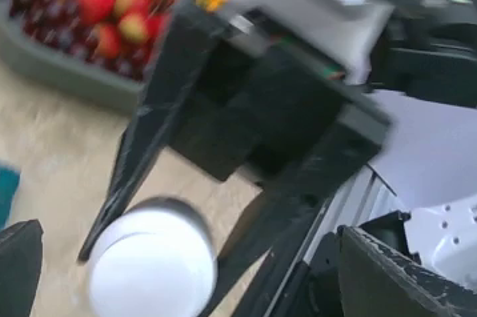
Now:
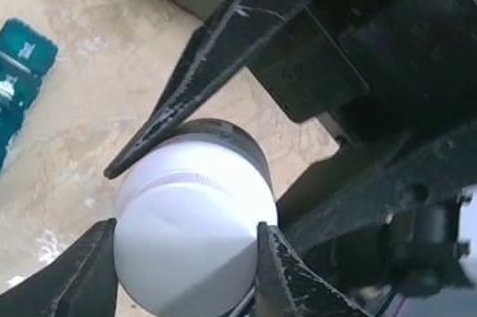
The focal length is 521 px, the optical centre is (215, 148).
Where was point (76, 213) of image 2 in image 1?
[64, 311]
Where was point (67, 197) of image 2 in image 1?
[53, 300]
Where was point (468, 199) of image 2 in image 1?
[407, 215]
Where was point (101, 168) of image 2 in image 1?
[80, 268]
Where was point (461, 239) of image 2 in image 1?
[412, 251]
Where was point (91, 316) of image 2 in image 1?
on the gripper
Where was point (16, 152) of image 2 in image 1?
hidden
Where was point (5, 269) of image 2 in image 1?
out of view
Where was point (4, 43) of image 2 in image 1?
out of view
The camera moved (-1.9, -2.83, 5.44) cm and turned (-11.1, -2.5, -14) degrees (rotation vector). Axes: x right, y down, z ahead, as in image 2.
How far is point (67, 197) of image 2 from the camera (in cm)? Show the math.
Same point in image 1: (53, 300)
Lens distortion: small
Without the rotation = (53, 300) rotated by (11.1, 2.5, 14) degrees = (63, 156)
Shift in y = 156 − 197 = -41 px
Pixels from centre = 156 − 148 = 8 px
Depth = (focal length × move down − pixels from centre × move ahead) / shift = (521 × (-2.83) − 8 × 5.44) / (-41) = (-1474.43 − 43.52) / (-41) = -1517.95 / (-41) = 37.0 cm
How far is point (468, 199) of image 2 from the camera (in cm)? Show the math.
Same point in image 1: (407, 215)
Lens distortion: small
Without the rotation = (407, 215) rotated by (11.1, 2.5, 14) degrees = (420, 162)
Shift in x = 420 − 468 = -48 px
Pixels from centre = 420 − 215 = 205 px
Depth = (focal length × move right − pixels from centre × move ahead) / shift = (521 × (-1.9) − 205 × 5.44) / (-48) = (-989.9 − 1115.2) / (-48) = -2105.1 / (-48) = 43.9 cm
